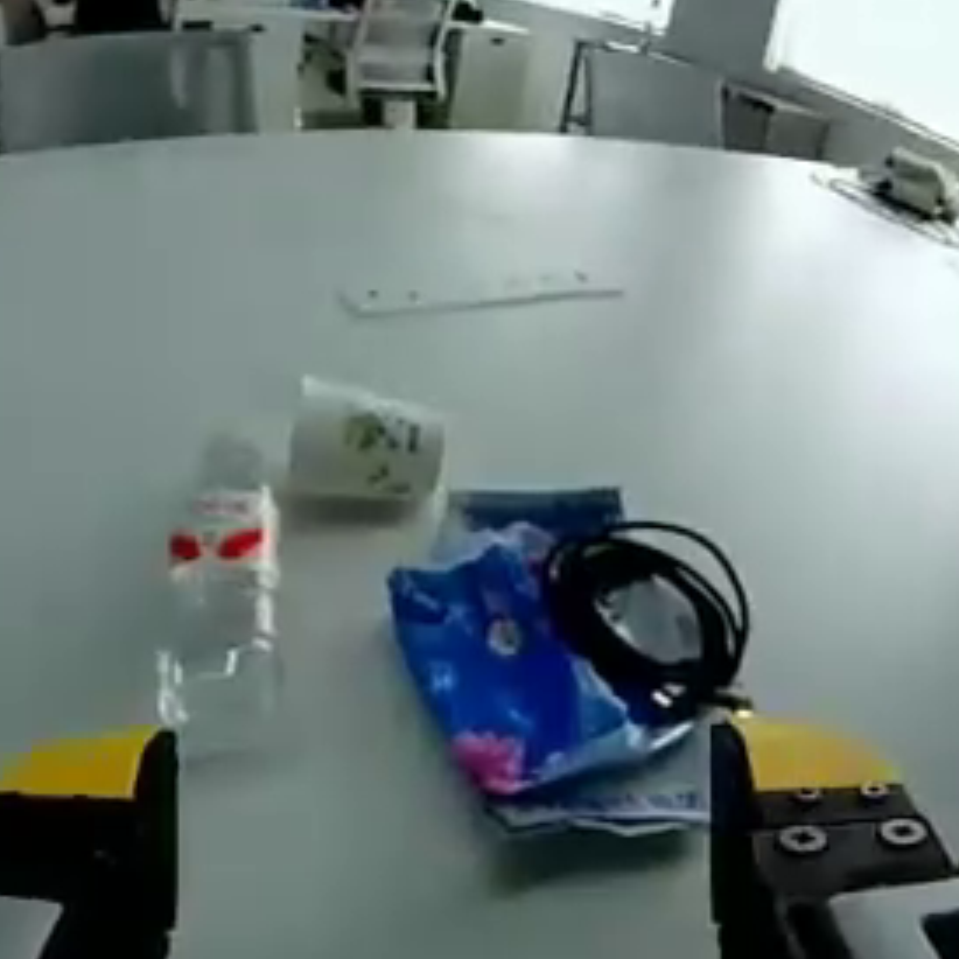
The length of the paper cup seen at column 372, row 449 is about 3.2 inches.
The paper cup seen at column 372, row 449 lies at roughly 15.4 inches from the camera.
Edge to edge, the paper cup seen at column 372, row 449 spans 2.3 inches.
